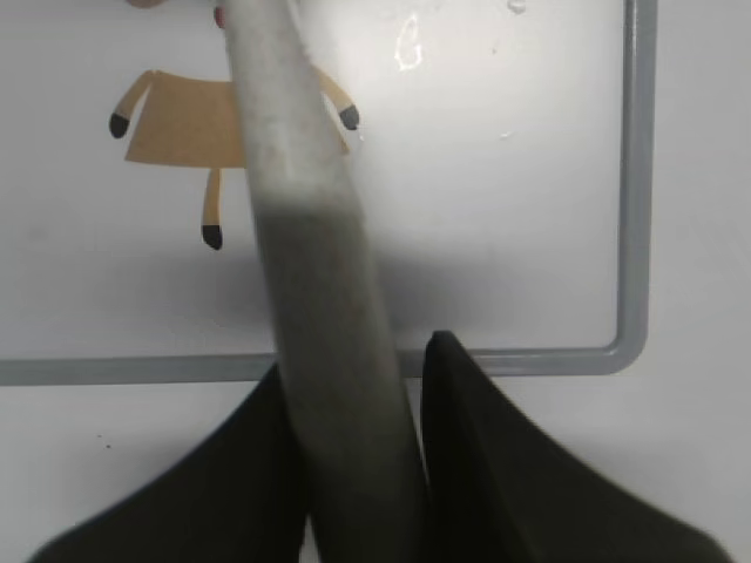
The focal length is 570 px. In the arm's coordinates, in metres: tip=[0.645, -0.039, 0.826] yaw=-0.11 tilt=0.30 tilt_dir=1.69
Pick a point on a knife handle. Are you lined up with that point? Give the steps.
Knife handle: at (336, 353)
Spot straight below the gripper: (372, 380)
Error right in the image ≈ -0.004 m
Error up in the image ≈ 0.016 m
Image right, in the arm's axes = (cos(yaw), sin(yaw)) = (cos(-0.11), sin(-0.11)) = (0.994, -0.110)
Image up, in the arm's axes = (-sin(yaw), cos(yaw)) = (0.110, 0.994)
Move = error right * image right + error up * image up = -0.004 * (0.994, -0.110) + 0.016 * (0.110, 0.994) = (-0.002, 0.016) m
New position = tip + move = (0.645, -0.039) + (-0.002, 0.016) = (0.643, -0.023) m
Distance to move = sqrt((-0.002)^2 + 0.016^2) = 0.016 m
Lined up (within 0.02 m)? 0.016 < 0.02, so yes
